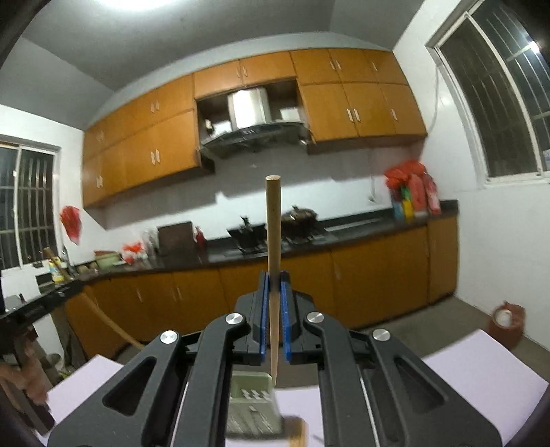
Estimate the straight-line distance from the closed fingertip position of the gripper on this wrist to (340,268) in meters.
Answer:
1.342

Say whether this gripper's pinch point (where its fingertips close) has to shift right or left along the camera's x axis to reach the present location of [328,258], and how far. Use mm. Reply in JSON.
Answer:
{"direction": "right", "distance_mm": 351}

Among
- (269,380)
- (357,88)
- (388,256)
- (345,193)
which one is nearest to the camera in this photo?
(269,380)

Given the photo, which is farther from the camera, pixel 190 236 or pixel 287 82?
pixel 190 236

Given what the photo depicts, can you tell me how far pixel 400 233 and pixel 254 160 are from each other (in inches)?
56.16

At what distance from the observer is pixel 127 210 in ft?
6.762

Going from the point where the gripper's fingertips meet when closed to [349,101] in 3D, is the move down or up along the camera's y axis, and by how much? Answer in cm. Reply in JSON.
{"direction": "up", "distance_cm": 106.6}

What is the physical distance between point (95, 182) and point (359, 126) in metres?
2.673

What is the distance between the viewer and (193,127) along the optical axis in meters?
1.571

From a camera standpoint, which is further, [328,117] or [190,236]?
[190,236]

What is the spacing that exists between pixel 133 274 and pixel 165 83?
1.835 m

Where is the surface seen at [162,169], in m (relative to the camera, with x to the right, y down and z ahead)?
(-0.973, -0.465, 1.607)

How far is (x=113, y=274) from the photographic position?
1478mm

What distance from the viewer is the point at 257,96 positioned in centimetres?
159.1

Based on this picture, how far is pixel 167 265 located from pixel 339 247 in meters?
1.310

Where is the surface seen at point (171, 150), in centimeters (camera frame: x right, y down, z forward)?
(-89.6, -63.1, 159.2)

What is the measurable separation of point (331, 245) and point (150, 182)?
1618 mm

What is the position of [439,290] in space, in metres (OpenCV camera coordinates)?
(1.392, 0.564, 1.331)

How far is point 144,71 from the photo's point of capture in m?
1.591

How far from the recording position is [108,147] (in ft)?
5.349

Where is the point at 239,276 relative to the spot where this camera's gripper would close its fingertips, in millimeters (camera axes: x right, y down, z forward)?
(-243, 324, 1281)

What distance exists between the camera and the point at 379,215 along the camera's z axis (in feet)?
6.166

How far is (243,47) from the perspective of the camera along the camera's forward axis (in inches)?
63.52

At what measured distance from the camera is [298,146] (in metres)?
1.918

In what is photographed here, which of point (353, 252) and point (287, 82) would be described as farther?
point (287, 82)

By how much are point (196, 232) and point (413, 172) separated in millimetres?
2106

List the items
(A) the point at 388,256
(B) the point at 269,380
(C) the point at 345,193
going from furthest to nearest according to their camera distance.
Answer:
(C) the point at 345,193
(A) the point at 388,256
(B) the point at 269,380
